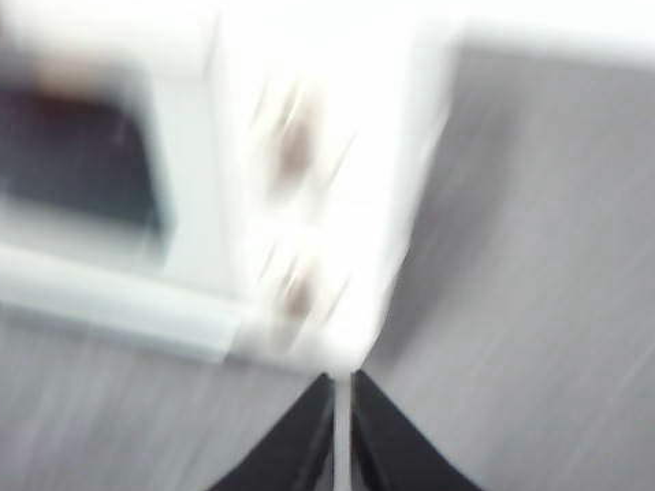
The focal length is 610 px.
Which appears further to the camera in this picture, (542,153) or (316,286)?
(542,153)

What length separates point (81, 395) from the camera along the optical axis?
0.327m

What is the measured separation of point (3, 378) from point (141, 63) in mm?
205

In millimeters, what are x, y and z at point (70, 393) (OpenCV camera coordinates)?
(-135, 78, 328)

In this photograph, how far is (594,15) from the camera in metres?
0.599

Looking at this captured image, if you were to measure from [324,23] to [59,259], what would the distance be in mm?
200

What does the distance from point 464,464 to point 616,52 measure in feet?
1.609

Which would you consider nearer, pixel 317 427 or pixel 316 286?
pixel 317 427

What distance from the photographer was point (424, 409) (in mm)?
322

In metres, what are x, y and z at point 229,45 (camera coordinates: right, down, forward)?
(-0.033, -0.067, 0.207)

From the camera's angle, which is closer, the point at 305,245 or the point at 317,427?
the point at 317,427

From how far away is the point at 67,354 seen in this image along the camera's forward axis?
34.7cm

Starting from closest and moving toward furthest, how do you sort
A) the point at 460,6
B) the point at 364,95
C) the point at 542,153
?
the point at 364,95 → the point at 542,153 → the point at 460,6

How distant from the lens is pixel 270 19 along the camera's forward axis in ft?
0.657

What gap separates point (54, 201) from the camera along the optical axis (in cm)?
29.3

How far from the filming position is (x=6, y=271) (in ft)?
1.121

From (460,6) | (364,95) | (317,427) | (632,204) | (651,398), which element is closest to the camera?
(317,427)

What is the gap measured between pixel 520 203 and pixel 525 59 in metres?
0.234

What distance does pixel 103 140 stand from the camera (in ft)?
0.841

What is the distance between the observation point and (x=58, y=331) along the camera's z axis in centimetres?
35.8

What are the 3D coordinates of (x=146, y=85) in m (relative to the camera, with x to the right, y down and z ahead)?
(-0.067, -0.059, 0.230)

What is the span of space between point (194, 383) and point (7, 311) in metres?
0.128

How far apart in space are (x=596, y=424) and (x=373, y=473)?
0.885 feet
